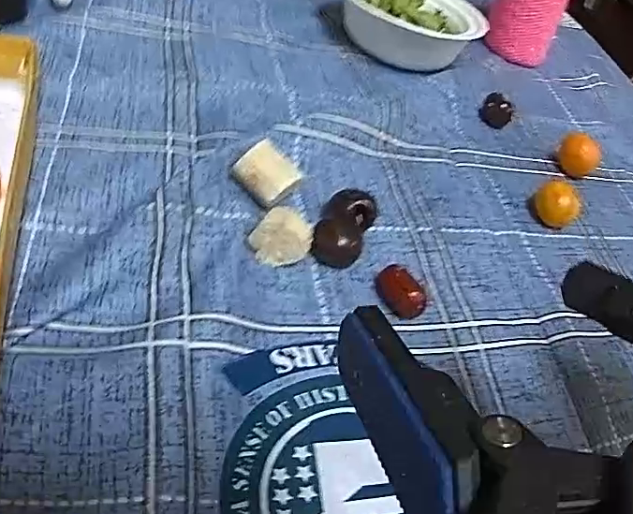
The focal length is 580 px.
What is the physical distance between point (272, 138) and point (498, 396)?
0.201 metres

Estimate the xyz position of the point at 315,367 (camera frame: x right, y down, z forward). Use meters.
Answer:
(0.001, 0.051, 0.265)

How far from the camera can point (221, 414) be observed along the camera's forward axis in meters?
0.230

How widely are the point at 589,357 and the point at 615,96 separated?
16.25 inches

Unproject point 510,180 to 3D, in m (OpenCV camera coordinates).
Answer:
(0.149, -0.051, 0.418)

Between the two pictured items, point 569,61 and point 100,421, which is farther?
point 569,61

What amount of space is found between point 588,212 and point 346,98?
215 millimetres

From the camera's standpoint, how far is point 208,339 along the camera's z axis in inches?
9.95

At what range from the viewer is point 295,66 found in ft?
1.456

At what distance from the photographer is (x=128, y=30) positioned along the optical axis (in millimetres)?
418

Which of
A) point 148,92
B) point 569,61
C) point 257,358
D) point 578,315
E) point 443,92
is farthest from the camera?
point 569,61

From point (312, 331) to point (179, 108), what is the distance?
0.183m

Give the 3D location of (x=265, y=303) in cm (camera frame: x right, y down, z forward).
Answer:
(-2.4, 2.3, 28.0)

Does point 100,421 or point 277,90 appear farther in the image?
point 277,90

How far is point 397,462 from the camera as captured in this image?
9.2 cm

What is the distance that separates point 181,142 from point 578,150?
1.032 ft

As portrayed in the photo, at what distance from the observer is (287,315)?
280 millimetres

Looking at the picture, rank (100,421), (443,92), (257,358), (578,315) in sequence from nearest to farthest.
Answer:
(100,421) → (257,358) → (578,315) → (443,92)

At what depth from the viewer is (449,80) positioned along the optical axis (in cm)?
48.7

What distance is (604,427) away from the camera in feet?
0.931

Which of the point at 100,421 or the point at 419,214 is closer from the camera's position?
the point at 100,421

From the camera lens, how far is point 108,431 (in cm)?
20.9

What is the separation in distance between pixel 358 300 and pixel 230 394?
0.091 metres
